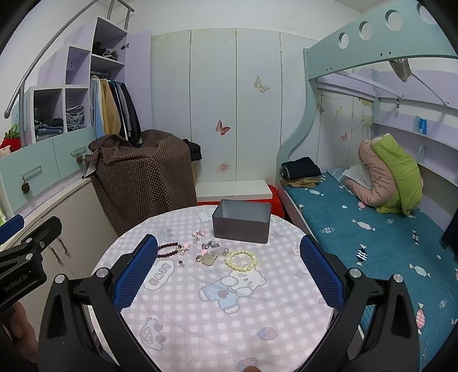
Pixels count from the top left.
<question>Could a parallel gripper set to 8 cm close around the grey box? Answer yes or no.</question>
<answer>no</answer>
<question>Which is at less depth: the grey box or the teal sheet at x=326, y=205?</question>
<answer>The grey box is in front.</answer>
